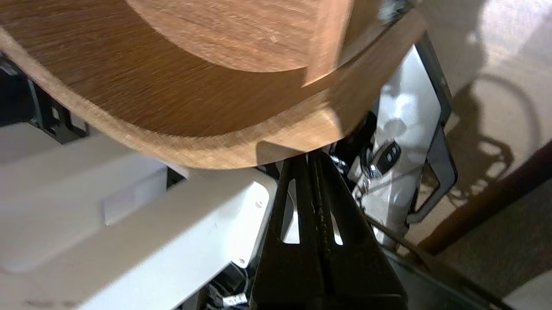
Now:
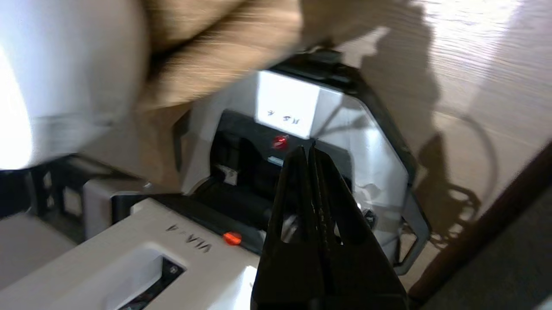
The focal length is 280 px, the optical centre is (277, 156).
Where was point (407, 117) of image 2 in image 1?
[446, 54]
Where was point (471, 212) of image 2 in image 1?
[501, 168]
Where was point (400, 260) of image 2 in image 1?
[416, 208]
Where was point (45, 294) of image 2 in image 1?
[34, 180]
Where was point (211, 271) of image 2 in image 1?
[215, 182]
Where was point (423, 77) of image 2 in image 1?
[474, 3]
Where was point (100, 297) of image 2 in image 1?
[95, 195]
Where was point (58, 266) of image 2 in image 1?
[50, 158]
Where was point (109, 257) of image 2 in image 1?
[105, 157]
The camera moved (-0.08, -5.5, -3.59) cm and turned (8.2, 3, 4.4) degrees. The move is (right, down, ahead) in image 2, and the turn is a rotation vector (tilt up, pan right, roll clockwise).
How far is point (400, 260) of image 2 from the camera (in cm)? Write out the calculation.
Same point in image 1: (416, 208)
Lens distortion: small
With the camera's turn undone = (416, 208) rotated by (-8.2, -3, -4.4) degrees = (408, 238)
Parallax in y = 238 - 260 = -22 px
Pixels from centre = 238 - 156 = 82 px
Depth = (focal length · move down - pixels from centre · move ahead) / parallax = (280 · (-5.5) - 82 · (-3.59)) / (-22) = (-1540 - (-294.38)) / (-22) = -1245.62 / (-22) = 56.6 cm
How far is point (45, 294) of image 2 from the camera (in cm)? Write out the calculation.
Same point in image 1: (34, 180)
Lens distortion: small
With the camera's turn undone = (34, 180) rotated by (-8.2, -3, -4.4) degrees = (4, 244)
Parallax in y = 244 - 294 = -50 px
Pixels from centre = 244 - 156 = 88 px
Depth = (focal length · move down - pixels from centre · move ahead) / parallax = (280 · (-5.5) - 88 · (-3.59)) / (-50) = (-1540 - (-315.92)) / (-50) = -1224.08 / (-50) = 24.5 cm
